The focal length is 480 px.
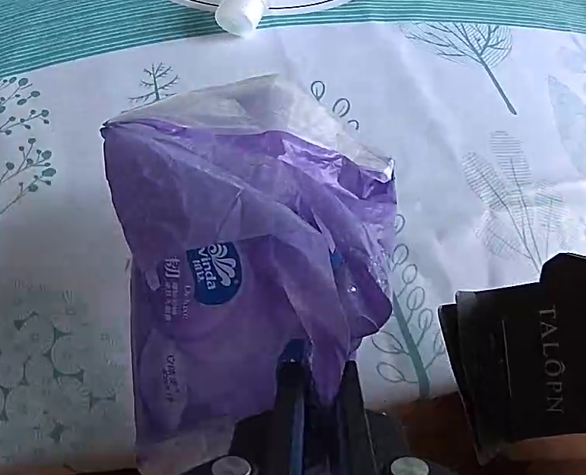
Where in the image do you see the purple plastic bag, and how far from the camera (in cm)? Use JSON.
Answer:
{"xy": [232, 229], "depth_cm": 11.3}

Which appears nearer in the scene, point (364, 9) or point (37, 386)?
point (37, 386)

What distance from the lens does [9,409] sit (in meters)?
0.176

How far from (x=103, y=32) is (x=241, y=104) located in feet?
0.597

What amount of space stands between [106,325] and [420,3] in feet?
0.965

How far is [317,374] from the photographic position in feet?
0.361

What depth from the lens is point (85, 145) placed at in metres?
0.229

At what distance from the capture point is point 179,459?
0.414ft

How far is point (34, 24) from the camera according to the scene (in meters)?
0.258

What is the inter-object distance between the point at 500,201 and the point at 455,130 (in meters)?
0.050

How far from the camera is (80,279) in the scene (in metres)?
0.203

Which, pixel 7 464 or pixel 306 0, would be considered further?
pixel 306 0

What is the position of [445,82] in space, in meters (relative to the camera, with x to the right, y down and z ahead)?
(0.095, -0.098, 0.278)

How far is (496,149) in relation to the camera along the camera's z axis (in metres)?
0.264

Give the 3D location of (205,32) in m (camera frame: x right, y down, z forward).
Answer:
(-0.053, -0.125, 0.268)

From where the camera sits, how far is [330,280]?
0.109 meters

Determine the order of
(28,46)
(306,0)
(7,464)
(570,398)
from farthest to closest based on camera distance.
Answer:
(306,0), (28,46), (7,464), (570,398)

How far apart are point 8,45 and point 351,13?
0.227 metres
